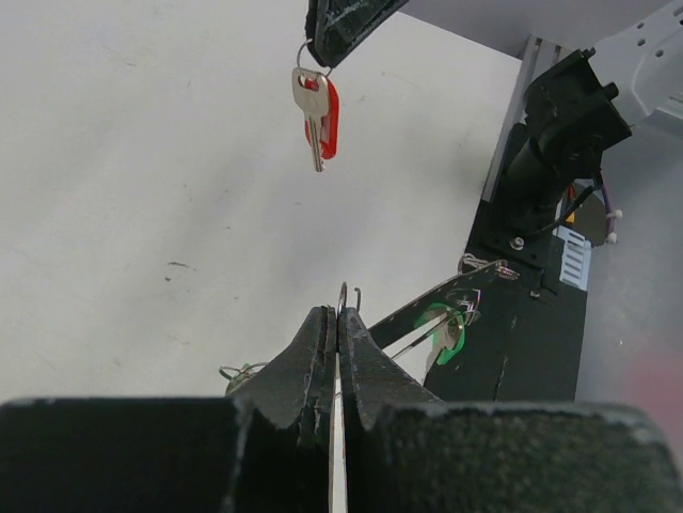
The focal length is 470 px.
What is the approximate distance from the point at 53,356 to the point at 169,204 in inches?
6.14

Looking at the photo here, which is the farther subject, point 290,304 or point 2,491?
point 290,304

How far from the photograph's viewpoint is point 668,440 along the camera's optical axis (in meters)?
0.386

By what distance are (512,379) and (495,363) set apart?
19 mm

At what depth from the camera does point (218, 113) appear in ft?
1.596

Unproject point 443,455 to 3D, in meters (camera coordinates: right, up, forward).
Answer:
(0.007, -0.014, 0.031)

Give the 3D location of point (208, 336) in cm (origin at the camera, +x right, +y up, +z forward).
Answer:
(-10.4, -6.2, 36.3)

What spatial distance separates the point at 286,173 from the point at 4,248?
247 millimetres

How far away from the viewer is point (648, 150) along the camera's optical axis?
58.0 cm

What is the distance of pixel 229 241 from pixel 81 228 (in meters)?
0.124

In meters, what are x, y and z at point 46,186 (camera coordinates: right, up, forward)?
(-0.261, 0.062, 0.408)

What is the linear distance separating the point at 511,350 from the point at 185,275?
0.288 meters

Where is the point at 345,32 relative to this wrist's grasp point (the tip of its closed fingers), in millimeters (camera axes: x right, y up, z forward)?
(3, 113, 45)

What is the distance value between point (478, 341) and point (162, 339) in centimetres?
26.2

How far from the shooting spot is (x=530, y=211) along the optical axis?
480 mm

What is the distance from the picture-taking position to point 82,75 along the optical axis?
0.483 meters

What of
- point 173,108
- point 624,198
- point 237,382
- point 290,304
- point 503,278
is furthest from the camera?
point 624,198

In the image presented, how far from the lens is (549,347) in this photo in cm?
41.1

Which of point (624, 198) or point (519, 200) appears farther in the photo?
point (624, 198)

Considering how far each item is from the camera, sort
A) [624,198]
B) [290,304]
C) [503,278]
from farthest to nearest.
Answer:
1. [624,198]
2. [503,278]
3. [290,304]

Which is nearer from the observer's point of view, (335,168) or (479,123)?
(335,168)

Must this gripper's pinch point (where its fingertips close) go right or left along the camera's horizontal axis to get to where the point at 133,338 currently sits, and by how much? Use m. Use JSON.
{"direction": "left", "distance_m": 0.158}

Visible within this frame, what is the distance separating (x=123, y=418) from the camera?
0.033 m

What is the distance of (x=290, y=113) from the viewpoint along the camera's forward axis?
19.81 inches

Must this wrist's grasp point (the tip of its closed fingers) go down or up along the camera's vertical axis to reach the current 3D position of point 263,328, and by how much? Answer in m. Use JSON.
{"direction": "down", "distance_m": 0.038}

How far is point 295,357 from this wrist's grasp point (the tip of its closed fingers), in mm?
50

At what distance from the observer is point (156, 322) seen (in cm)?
36.2
